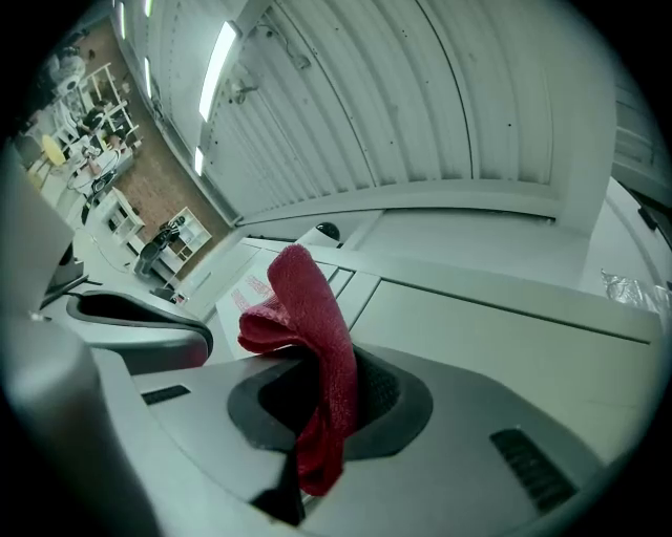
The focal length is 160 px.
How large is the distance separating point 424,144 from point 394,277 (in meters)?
1.115

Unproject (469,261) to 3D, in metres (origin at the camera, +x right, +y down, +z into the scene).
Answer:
(0.588, -0.017, 0.573)

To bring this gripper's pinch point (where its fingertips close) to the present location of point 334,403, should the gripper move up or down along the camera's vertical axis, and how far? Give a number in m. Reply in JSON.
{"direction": "down", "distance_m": 0.024}

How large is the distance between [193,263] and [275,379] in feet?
17.842

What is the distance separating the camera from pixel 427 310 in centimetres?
10.5

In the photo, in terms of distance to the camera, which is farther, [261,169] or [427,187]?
[261,169]

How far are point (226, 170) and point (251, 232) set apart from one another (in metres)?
1.557

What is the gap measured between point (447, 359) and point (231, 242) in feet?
15.072

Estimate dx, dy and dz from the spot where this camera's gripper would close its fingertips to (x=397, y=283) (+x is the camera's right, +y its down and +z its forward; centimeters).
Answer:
(6.2, -3.7, 3.0)

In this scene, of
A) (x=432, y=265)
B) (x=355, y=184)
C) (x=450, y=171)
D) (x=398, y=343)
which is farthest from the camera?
(x=355, y=184)

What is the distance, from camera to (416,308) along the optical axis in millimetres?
111

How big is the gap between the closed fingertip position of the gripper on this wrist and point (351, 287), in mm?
61

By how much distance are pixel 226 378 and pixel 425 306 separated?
0.128 m

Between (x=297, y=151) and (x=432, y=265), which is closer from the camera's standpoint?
(x=432, y=265)

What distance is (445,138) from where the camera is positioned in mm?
667

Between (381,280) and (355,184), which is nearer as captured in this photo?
(381,280)

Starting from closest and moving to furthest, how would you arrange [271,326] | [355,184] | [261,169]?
[271,326] → [355,184] → [261,169]

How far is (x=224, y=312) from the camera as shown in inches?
9.14

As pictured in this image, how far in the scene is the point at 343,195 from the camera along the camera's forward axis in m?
1.439

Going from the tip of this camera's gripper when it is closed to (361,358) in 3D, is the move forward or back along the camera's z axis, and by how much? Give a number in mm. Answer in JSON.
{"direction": "back", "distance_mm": 29}

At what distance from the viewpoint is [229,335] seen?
183mm

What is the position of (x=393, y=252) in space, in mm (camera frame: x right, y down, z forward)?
(313, -72, 834)

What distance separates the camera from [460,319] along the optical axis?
0.089m

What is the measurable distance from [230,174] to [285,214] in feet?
6.246

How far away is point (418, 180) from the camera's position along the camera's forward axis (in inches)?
38.83

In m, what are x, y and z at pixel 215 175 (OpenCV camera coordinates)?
(-3.037, -2.276, 3.114)

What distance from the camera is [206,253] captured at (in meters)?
3.876
